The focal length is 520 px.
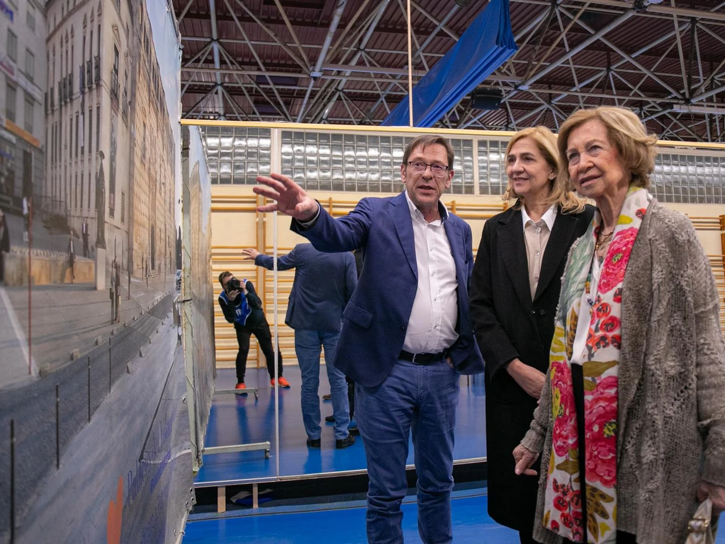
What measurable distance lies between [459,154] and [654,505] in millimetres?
3535

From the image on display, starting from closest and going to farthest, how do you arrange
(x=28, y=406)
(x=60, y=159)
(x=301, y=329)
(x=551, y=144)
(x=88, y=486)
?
1. (x=28, y=406)
2. (x=60, y=159)
3. (x=88, y=486)
4. (x=551, y=144)
5. (x=301, y=329)

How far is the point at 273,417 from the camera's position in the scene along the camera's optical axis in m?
4.42

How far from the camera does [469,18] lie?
326 inches

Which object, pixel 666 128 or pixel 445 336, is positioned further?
pixel 666 128

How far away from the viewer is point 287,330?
635 centimetres

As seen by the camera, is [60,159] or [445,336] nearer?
[60,159]

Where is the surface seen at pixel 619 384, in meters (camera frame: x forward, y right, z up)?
(1.13, 0.56, -0.24)

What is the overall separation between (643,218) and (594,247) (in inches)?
6.3

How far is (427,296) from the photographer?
5.99 ft

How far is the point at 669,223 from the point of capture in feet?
3.73

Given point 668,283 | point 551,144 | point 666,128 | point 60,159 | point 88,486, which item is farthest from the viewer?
point 666,128

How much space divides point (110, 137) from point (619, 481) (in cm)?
124

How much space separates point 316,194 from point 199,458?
3910mm

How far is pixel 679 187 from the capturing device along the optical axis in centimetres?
399

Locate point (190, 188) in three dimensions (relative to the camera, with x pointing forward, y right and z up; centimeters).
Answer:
(271, -88, 43)

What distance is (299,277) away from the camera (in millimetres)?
3744

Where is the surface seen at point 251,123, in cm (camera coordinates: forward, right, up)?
(325, -68, 92)

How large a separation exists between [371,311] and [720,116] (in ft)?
46.2

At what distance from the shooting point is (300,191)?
4.93 ft

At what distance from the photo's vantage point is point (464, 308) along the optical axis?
74.3 inches

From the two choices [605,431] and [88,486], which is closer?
[88,486]

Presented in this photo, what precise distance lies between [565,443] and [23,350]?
1.14 meters
